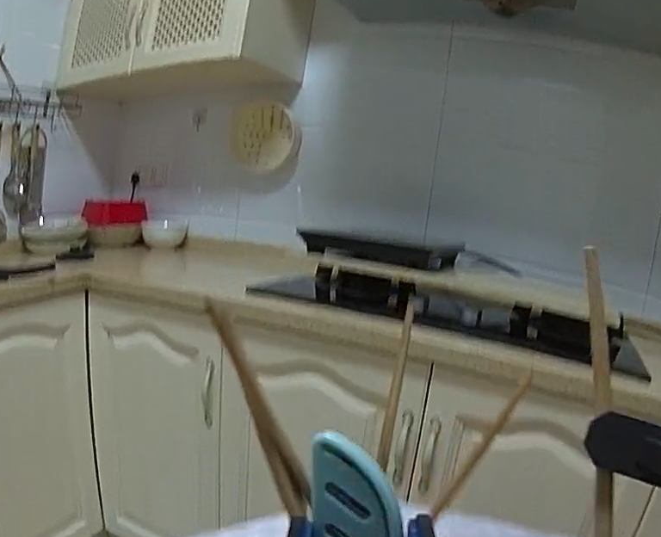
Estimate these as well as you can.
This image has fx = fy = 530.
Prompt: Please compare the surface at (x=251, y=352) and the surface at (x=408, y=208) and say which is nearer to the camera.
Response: the surface at (x=251, y=352)

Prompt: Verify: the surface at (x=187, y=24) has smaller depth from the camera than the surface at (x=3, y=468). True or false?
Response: false

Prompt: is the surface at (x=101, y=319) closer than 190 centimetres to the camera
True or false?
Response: true

